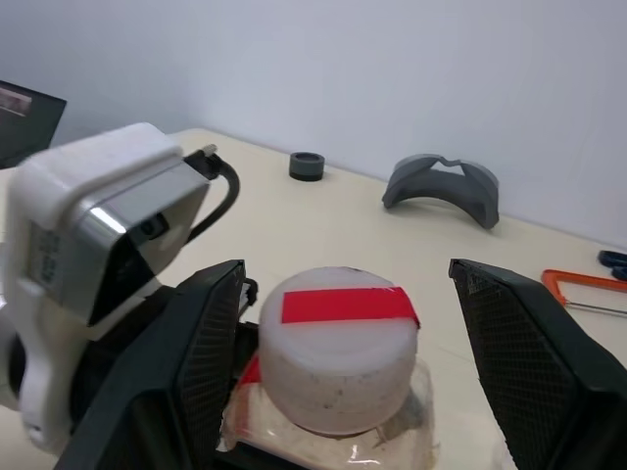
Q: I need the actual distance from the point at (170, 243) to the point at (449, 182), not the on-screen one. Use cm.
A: 53.2 cm.
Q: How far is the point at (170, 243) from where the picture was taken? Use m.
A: 0.119 m.
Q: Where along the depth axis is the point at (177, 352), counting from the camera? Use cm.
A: 6.3 cm.
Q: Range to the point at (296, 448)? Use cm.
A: 9.6 cm.
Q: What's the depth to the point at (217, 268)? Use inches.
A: 3.5 in.
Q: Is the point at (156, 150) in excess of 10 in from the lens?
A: No.
